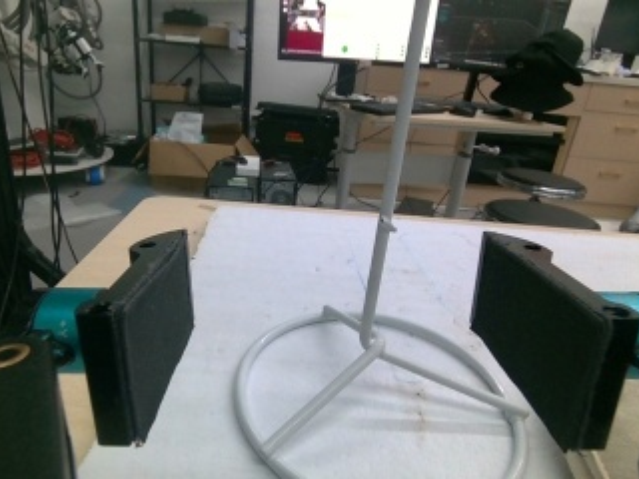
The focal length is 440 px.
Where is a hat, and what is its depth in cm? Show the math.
Position in the image: (540, 70)
Opposite edges: (537, 38), (537, 110)
Span in the image = 110 - 38 = 72 px
Physical span ≈ 25.2 cm
Distance from the camera = focal length * physical span / span in the image = 440 * 25.2 / 72 = 154.0 cm
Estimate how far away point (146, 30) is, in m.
3.002
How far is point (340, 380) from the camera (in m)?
0.199
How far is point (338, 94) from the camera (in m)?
1.862
